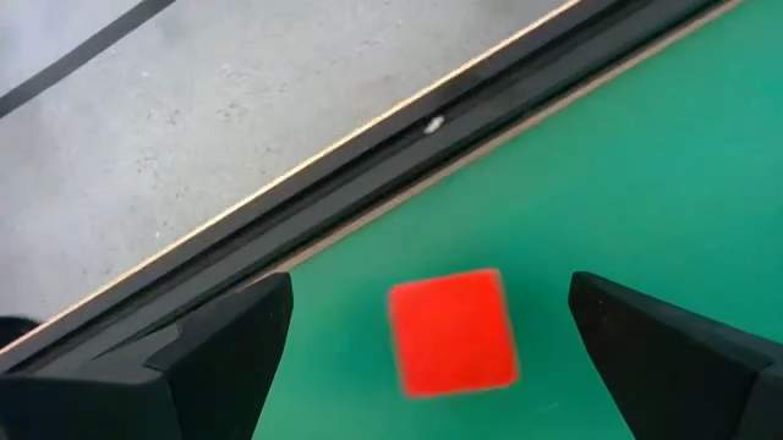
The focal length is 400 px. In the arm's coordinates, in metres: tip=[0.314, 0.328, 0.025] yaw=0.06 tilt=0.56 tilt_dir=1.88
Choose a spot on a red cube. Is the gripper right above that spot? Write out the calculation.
Red cube: at (452, 330)
Where the gripper would land: (431, 293)
Error right in the picture ~ 0.005 m
Error up in the picture ~ -0.010 m
Picture right, in the arm's axes = (cos(yaw), sin(yaw)) = (cos(0.06), sin(0.06)) = (0.998, 0.060)
Picture up, in the arm's axes = (-sin(yaw), cos(yaw)) = (-0.060, 0.998)
Move = error right * picture right + error up * picture up = 0.005 * (0.998, 0.060) + (-0.010) * (-0.060, 0.998) = (0.006, -0.010) m
New position = tip + move = (0.314, 0.328) + (0.006, -0.010) = (0.320, 0.318) m
Length of the move = sqrt(0.006**2 + (-0.010)**2) = 0.012 m
Lined up (within 0.02 m)? 0.012 < 0.02, so yes
